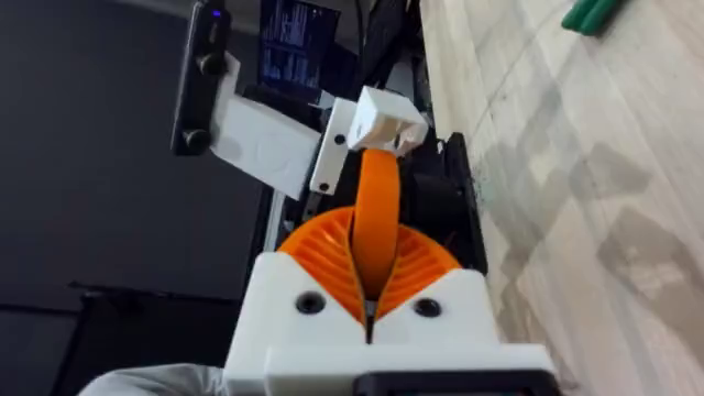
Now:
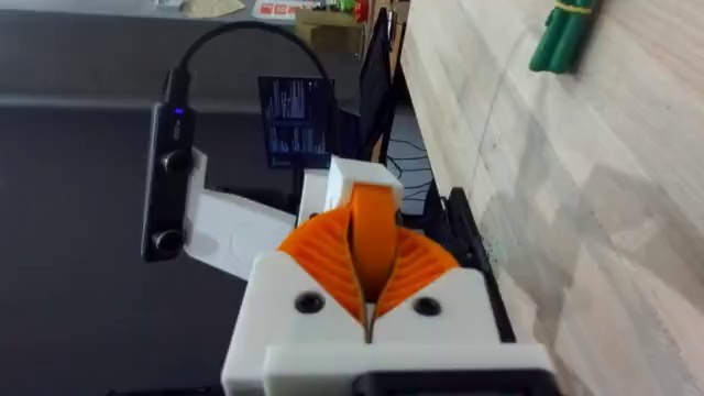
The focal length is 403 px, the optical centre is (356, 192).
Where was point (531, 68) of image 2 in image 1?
[563, 25]
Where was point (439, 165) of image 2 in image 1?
[442, 109]
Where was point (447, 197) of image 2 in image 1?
[445, 140]
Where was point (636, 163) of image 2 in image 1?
[635, 123]
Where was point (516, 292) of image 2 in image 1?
[494, 230]
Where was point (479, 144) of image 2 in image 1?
[489, 94]
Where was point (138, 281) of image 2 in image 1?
[108, 181]
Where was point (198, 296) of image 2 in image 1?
[168, 207]
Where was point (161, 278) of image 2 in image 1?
[132, 183]
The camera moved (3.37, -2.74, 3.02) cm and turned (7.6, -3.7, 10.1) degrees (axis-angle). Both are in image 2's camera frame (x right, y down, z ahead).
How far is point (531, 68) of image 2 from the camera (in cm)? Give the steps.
In image 1: (563, 25)
Lens distortion: small
Corrected for the turn = (563, 25) rotated by (-7.6, 3.7, -10.1) degrees = (558, 45)
Shift in x = 558 - 531 = 27 px
Pixels from centre = 558 - 356 = 202 px
Depth = (focal length · move right - pixels from centre · move ahead) / shift = (403 · 3.37 - 202 · 3.02) / 27 = (1358.11 - 610.04) / 27 = 748.07 / 27 = 27.7 cm
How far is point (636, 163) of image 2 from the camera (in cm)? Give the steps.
In image 1: (635, 123)
Lens distortion: small
Corrected for the turn = (635, 123) rotated by (-7.6, 3.7, -10.1) degrees = (656, 124)
Shift in y = 124 - 163 = -39 px
Pixels from centre = 124 - 192 = -68 px
Depth = (focal length · move down - pixels from centre · move ahead) / shift = (403 · (-2.74) - (-68) · 3.02) / (-39) = (-1104.22 - (-205.36)) / (-39) = -898.86 / (-39) = 23.0 cm
